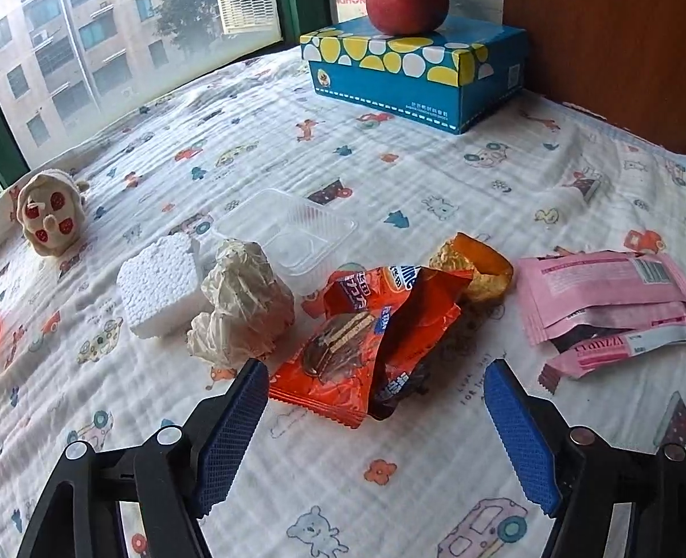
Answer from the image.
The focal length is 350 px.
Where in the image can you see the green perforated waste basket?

I don't see any green perforated waste basket in this image.

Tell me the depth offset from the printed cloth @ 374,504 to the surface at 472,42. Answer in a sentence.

Behind the printed cloth @ 374,504, at a greater camera distance, sits the surface at 472,42, by 11.8 centimetres.

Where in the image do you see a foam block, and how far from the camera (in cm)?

160,290, 19.9 centimetres

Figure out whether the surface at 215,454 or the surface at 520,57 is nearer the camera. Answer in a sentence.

Depth-wise, of the surface at 520,57 and the surface at 215,454, the nearer is the surface at 215,454.

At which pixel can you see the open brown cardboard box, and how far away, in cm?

This image doesn't seem to have an open brown cardboard box in it.

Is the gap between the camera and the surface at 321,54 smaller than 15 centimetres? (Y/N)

N.

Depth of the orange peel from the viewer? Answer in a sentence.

The distance between the lens and the orange peel is 17.8 centimetres.

